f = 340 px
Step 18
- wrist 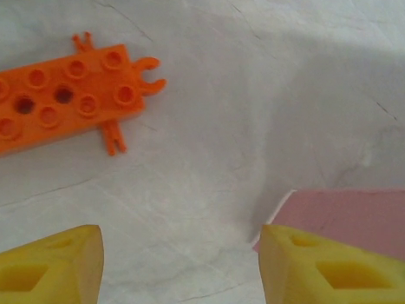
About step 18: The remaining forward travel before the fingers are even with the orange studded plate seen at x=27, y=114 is 56 millimetres.
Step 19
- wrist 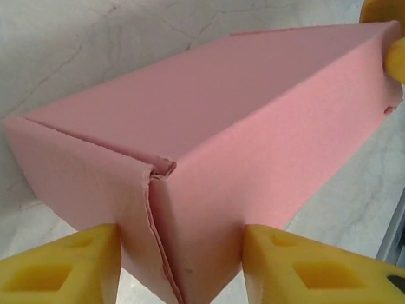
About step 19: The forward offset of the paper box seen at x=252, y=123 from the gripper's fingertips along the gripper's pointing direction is 12 millimetres.
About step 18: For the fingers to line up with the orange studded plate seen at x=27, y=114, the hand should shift 62 millimetres left.
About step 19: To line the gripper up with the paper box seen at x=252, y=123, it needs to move 19 millimetres right.
